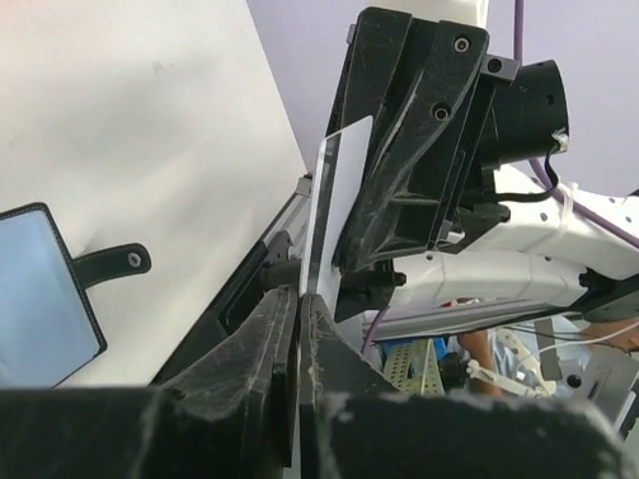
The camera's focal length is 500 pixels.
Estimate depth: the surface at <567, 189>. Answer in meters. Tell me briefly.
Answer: Around 0.401m.
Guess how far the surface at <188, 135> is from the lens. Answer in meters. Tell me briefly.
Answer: Close to 0.474m.
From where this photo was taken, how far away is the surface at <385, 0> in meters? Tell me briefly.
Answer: I'd say 0.232m.
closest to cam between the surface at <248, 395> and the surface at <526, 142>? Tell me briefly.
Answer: The surface at <248, 395> is the nearer one.
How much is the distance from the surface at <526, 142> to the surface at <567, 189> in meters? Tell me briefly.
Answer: approx 0.148m
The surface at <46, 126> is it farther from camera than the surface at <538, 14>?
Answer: no
